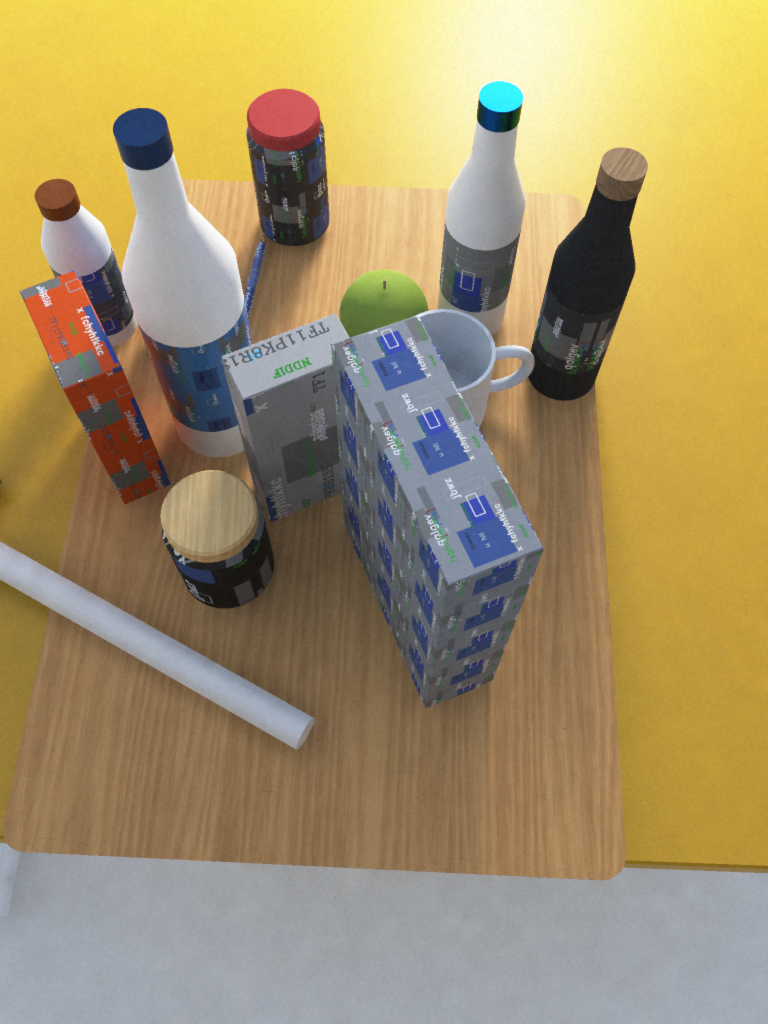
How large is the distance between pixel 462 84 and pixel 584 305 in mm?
414

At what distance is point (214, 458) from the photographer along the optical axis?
769 millimetres

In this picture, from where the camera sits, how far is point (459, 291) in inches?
30.33

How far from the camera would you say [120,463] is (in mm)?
700

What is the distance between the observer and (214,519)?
634mm

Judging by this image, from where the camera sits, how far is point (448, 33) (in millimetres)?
1006

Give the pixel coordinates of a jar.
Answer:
[288,166]

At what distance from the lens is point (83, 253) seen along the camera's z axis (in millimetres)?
720

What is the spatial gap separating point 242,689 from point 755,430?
0.473 m

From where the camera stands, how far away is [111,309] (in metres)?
0.781

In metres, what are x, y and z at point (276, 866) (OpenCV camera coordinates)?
(-0.173, 0.572, 1.509)

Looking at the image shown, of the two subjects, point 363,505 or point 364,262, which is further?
point 364,262

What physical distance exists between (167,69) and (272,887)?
1.182 metres

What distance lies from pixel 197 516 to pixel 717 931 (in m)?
1.246

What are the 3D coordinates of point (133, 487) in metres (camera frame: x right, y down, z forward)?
(-0.197, -0.019, 0.735)

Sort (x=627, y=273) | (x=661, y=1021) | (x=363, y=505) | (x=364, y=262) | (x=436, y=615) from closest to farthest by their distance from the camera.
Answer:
(x=436, y=615), (x=363, y=505), (x=627, y=273), (x=364, y=262), (x=661, y=1021)

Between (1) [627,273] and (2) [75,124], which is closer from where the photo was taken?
(1) [627,273]

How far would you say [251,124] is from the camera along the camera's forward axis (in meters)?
0.763
